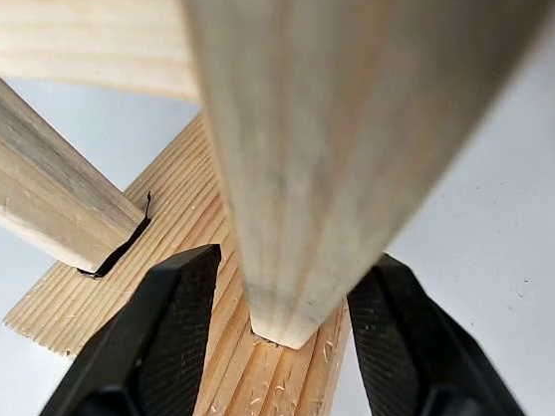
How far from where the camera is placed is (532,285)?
0.459 ft

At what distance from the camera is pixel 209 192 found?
165 millimetres

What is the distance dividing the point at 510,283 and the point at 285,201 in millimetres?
148

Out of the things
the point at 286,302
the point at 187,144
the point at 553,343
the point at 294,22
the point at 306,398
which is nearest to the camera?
the point at 294,22

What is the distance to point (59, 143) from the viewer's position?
10.9 centimetres

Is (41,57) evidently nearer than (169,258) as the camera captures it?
Yes

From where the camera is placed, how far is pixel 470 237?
0.160m

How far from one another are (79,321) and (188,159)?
0.344 ft

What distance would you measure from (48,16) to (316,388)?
11.5 centimetres

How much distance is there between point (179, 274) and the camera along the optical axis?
0.230ft

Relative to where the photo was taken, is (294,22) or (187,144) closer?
(294,22)

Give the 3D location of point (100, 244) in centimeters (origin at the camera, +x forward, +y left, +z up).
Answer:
(13.1, 7.8, -1.6)

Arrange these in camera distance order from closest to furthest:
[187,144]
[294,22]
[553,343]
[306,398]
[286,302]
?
[294,22]
[286,302]
[306,398]
[553,343]
[187,144]

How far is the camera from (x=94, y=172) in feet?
0.417

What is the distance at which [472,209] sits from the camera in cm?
17.3

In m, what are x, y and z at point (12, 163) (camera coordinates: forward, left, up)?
(0.095, 0.083, 0.014)

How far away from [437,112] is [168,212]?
0.141 meters

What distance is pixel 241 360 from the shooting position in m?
0.106

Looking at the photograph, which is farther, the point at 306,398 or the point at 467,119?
the point at 306,398

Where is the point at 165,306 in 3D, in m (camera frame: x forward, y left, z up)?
(0.062, 0.023, -0.021)

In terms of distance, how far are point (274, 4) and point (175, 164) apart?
167 millimetres

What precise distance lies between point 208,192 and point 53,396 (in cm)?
12.2

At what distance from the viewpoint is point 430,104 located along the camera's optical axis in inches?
1.28
